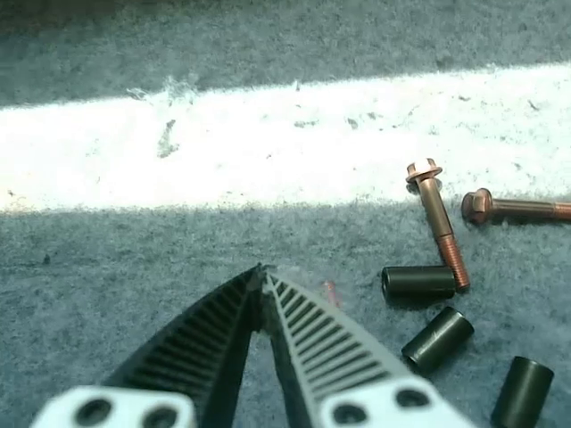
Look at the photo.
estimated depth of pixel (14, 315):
0.227 meters
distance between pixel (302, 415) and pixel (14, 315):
0.215 meters
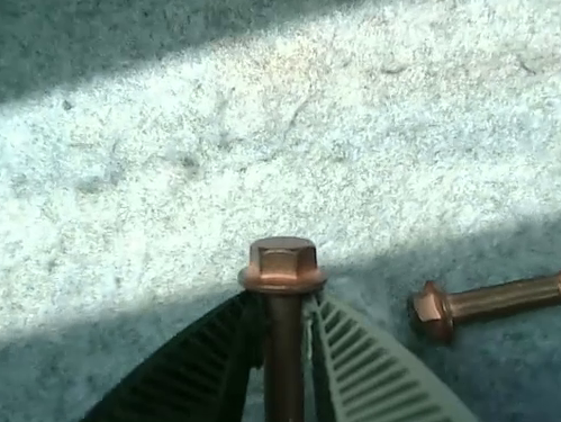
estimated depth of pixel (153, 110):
0.168 meters
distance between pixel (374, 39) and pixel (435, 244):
0.068 meters
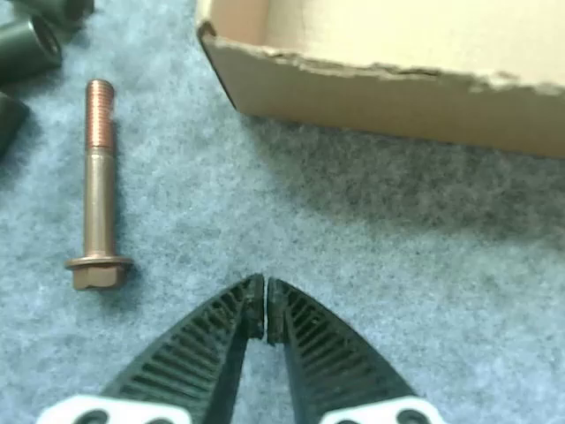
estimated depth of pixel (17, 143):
0.145 meters
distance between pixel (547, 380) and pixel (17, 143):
0.198 meters
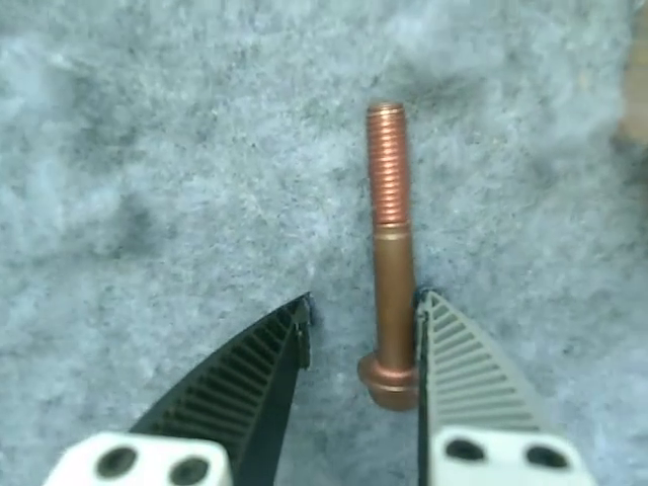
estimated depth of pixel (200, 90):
0.103 meters
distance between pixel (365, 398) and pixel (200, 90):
0.093 meters
